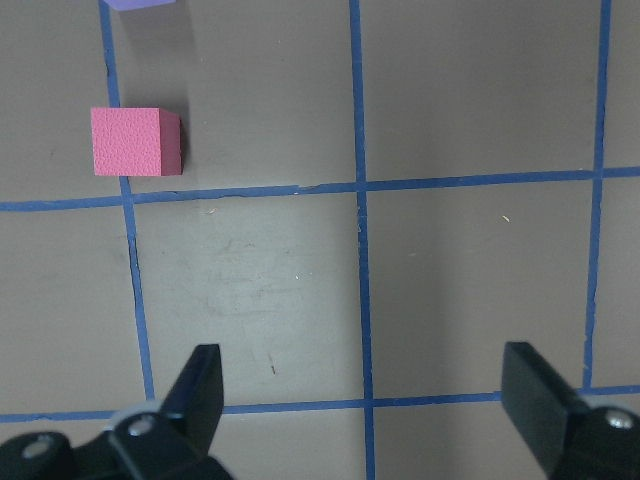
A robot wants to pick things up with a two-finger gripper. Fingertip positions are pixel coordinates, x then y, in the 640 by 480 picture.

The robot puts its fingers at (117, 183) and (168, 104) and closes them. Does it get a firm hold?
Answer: Yes

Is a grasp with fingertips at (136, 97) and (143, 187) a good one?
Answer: Yes

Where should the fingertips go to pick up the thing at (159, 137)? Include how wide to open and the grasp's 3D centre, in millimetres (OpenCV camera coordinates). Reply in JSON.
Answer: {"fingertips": [[139, 183], [141, 101]], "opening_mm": 76, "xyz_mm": [-176, -90, 438]}

